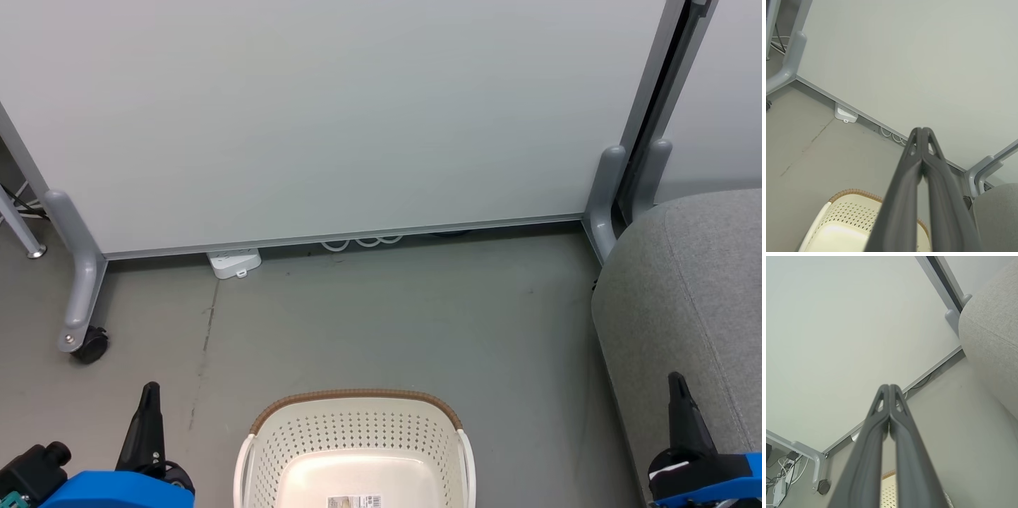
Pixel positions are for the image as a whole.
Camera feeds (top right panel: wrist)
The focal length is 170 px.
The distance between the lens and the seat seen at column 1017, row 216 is 48 centimetres.
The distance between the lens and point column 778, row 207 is 48 centimetres.
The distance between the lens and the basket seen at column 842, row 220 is 51 centimetres.
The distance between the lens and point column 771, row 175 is 53 centimetres.
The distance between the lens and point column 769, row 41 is 77 centimetres.
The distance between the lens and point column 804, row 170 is 58 centimetres.
